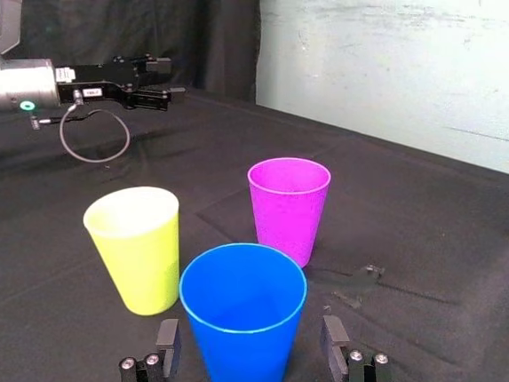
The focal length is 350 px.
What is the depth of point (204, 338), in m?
0.167
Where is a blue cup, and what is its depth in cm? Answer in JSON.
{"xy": [243, 290], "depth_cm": 21.6}
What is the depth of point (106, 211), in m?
0.250
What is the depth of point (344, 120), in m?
0.881
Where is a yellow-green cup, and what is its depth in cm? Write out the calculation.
Position in the image: (132, 222)
Endpoints: (130, 187), (132, 312)
Span in the image = √((132 - 130)² + (312 - 187)²) = 125 px
Real span ≈ 9.4 cm
Depth = focal length × real span / span in the image = 350 × 9.4 / 125 = 26.3 cm
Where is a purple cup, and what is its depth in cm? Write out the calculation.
Position in the image: (292, 222)
Endpoints: (251, 200), (321, 217)
Span in the image = √((321 - 251)² + (217 - 200)²) = 72 px
Real span ≈ 5.6 cm
Depth = focal length × real span / span in the image = 350 × 5.6 / 72 = 27.2 cm
